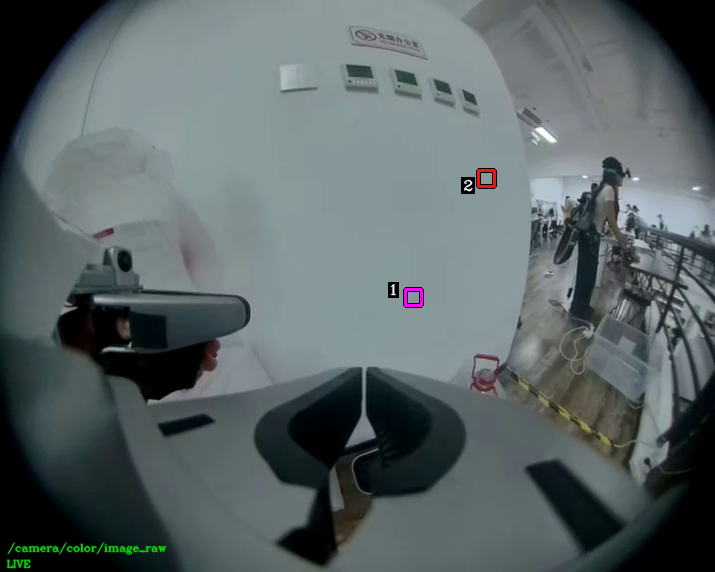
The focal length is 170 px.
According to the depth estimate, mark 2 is 0.439 m from the camera.
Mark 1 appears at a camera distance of 0.481 m.
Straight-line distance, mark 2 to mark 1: 0.490 m.
